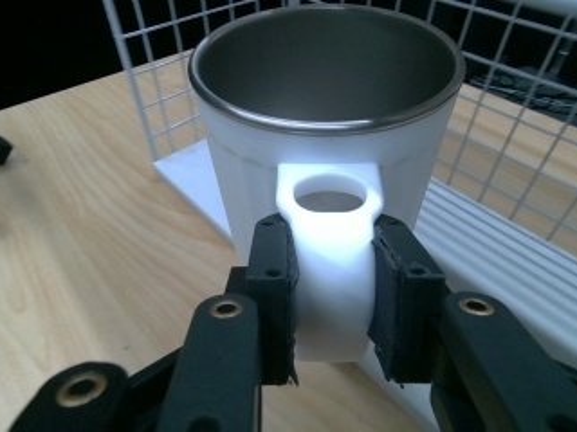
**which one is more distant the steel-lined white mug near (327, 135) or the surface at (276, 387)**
The more distant is the surface at (276, 387).

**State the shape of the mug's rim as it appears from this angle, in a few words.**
An oval

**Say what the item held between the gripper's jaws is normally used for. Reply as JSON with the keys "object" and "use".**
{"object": "mug", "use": "holding drinks"}

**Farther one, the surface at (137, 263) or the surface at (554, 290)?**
The surface at (137, 263) is further away.

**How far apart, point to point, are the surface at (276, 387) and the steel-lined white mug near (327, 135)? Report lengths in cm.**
Around 16.3 cm, point to point.

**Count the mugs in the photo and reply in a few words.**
One mug

